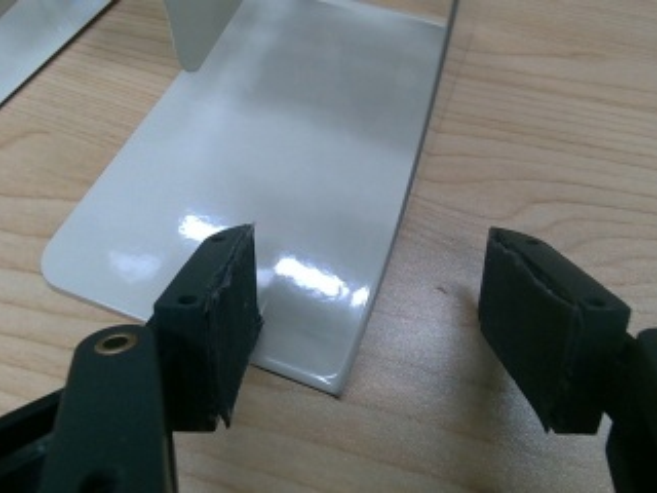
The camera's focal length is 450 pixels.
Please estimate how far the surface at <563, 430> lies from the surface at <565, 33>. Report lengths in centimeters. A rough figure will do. 15 centimeters
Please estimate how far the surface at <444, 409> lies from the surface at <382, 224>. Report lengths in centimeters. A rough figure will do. 5 centimeters
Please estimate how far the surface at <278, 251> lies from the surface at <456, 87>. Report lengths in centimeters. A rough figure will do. 8 centimeters
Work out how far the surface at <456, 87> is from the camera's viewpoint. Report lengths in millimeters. 147 millimeters
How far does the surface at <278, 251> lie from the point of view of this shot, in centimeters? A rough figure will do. 12 centimeters
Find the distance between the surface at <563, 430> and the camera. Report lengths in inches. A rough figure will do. 3 inches
